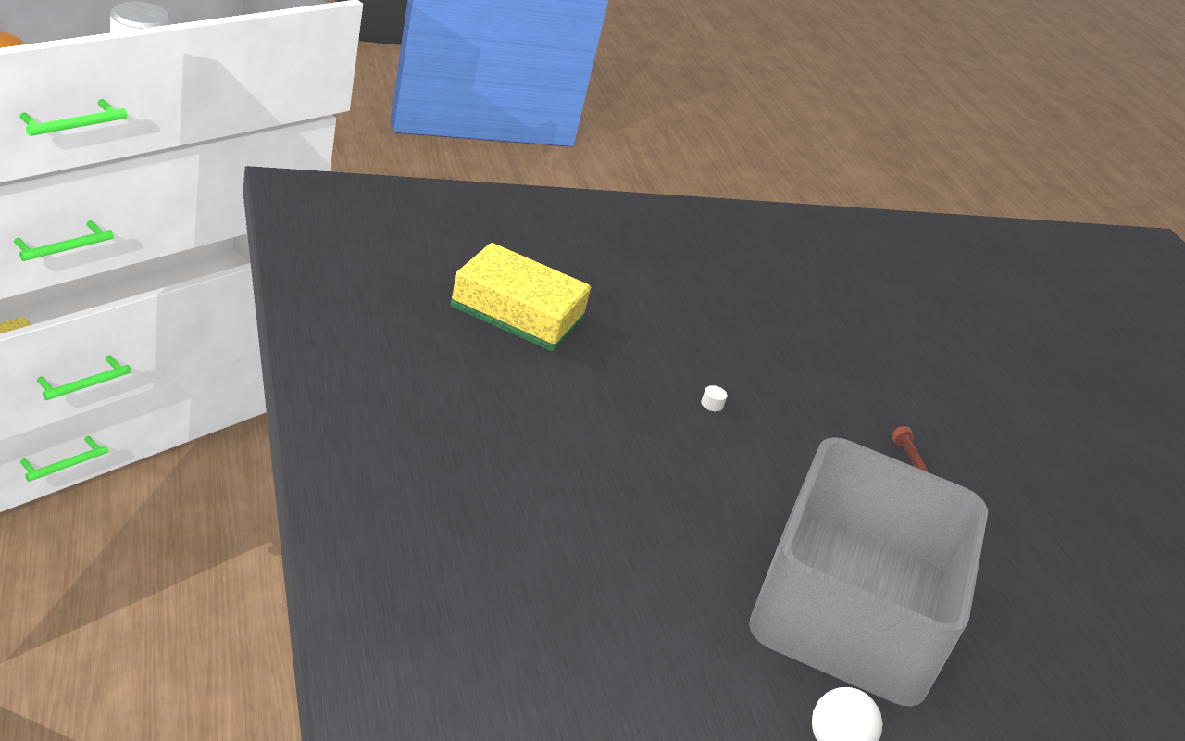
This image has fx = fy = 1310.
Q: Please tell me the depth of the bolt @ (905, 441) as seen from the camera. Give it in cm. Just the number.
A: 100.6
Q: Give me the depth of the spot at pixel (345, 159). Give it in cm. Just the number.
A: 262.7
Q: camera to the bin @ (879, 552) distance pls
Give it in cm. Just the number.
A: 90.6
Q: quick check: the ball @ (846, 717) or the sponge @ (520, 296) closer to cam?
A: ball
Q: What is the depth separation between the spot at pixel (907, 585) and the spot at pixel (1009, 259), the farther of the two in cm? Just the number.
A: 43.4
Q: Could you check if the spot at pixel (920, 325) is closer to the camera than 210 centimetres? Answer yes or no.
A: yes
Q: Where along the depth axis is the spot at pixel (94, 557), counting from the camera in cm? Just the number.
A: 167.4
